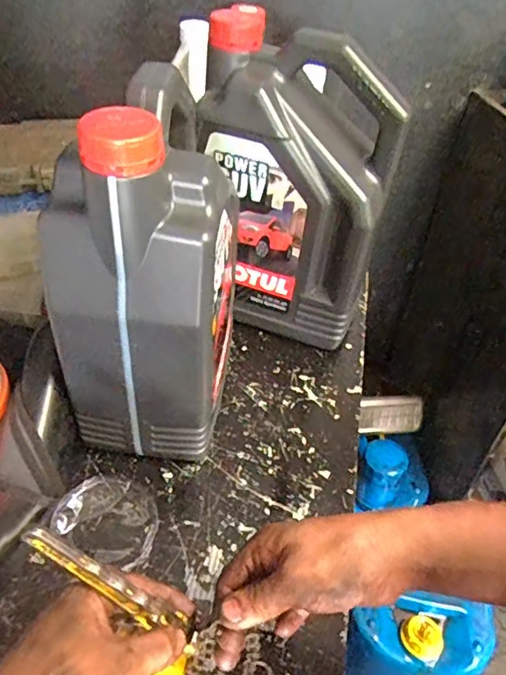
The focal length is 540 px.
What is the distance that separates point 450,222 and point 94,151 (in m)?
0.885

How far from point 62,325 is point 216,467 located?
9.04 inches

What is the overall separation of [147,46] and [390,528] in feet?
2.685

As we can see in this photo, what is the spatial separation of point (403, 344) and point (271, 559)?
102.1cm

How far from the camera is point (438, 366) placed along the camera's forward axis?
1.257 m

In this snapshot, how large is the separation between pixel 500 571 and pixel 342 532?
0.100m

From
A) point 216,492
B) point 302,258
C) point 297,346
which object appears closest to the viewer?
point 216,492

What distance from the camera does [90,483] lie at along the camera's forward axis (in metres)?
0.532

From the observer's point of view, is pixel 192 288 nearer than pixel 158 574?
Yes

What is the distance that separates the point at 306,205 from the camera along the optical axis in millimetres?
569

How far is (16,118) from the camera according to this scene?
0.895m

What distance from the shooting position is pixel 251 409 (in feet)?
2.052

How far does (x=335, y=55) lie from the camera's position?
0.510 metres

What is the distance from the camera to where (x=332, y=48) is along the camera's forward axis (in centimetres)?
50.8

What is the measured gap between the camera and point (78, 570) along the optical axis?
1.048ft

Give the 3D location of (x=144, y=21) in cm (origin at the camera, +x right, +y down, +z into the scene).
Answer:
(-16.9, -49.1, 83.2)

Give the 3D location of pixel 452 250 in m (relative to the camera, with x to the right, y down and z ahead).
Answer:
(0.405, -0.177, 1.087)

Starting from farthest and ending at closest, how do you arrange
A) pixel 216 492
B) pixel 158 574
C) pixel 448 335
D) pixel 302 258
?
pixel 448 335 → pixel 302 258 → pixel 216 492 → pixel 158 574

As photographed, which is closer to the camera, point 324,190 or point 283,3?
point 324,190

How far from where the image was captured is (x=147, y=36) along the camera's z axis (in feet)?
2.770

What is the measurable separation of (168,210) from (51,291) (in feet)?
0.377

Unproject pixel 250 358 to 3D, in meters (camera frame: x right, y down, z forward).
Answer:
(-0.003, 0.026, 0.680)

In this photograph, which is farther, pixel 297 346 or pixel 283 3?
pixel 283 3
